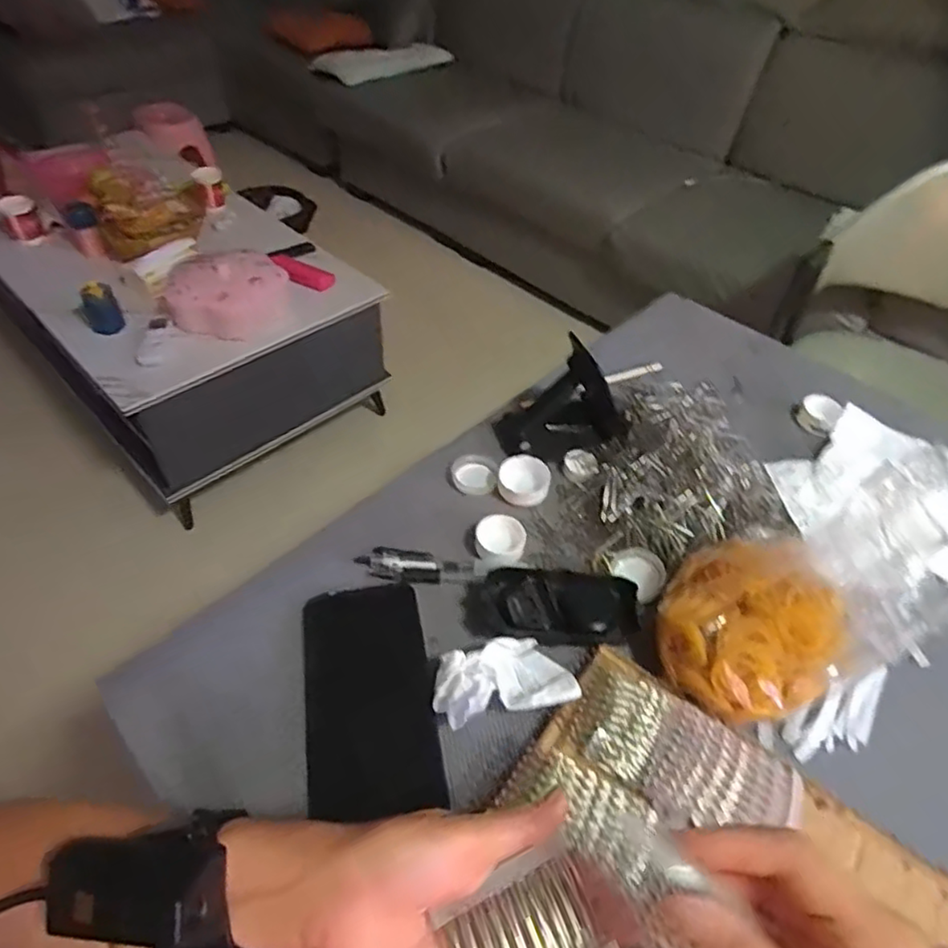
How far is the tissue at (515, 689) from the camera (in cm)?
41.7
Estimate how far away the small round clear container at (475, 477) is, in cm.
56.7
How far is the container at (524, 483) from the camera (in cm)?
55.4
